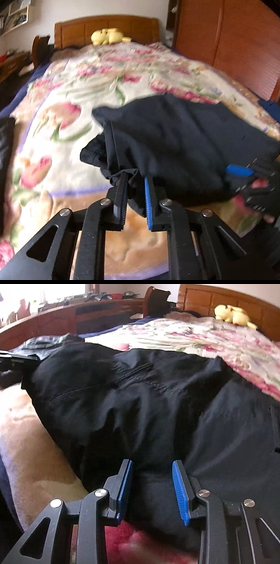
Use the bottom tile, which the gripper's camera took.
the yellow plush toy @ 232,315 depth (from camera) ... 965 mm
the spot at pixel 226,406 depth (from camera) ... 166 mm
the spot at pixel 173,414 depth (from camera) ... 151 mm
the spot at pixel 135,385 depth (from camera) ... 185 mm
